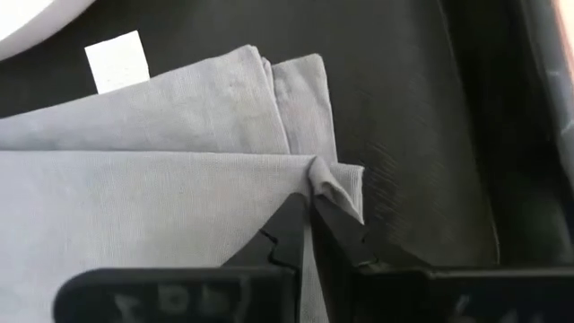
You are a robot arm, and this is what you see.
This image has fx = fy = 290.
What translation of the gripper, in its own frame, lands the fingertips on the cloth at (156, 205), in cm? Reply in plain English.
Answer: The end effector reaches the cloth at (156, 205) with its fingertips after moving 6.0 cm left, 0.2 cm up and 0.1 cm forward.
